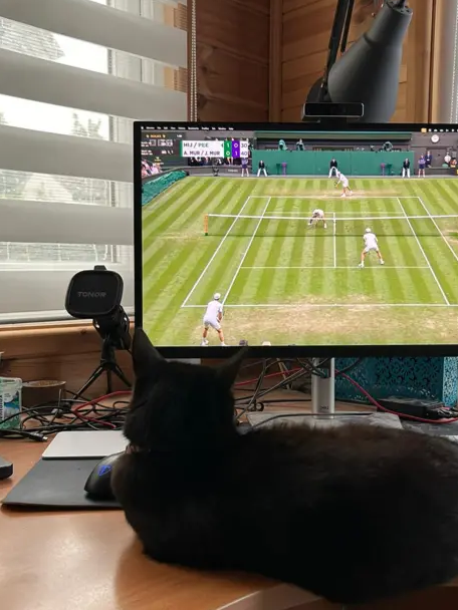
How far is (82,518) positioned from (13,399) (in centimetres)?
51

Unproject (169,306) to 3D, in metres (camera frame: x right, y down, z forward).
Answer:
(-0.10, 0.00, 1.07)

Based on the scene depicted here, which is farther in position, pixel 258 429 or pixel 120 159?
pixel 120 159

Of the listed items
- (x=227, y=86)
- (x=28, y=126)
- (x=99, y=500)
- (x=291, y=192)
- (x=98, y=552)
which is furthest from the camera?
(x=227, y=86)

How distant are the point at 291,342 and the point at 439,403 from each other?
380 mm

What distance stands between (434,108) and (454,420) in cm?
87

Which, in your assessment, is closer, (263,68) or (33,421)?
(33,421)

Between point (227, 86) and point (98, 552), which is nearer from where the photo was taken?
point (98, 552)

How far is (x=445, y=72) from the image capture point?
1592mm

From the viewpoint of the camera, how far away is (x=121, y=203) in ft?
5.48

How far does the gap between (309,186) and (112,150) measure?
675 mm

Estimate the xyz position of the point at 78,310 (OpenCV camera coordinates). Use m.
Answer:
(-0.28, 0.01, 1.13)

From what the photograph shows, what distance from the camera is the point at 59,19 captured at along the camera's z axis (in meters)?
1.49

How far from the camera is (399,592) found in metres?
0.55

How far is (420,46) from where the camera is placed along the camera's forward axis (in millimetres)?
1601

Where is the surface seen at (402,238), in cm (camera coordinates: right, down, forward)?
(31, -12, 108)

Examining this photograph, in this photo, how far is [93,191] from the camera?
1.63 metres

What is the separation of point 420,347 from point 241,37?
4.30 ft

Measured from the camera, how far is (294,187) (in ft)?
3.63

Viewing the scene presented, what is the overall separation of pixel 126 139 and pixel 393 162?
0.82 m

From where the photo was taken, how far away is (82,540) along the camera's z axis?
642 millimetres

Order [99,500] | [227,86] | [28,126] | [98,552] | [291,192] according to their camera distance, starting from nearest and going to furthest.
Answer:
[98,552], [99,500], [291,192], [28,126], [227,86]

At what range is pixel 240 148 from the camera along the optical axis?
112cm
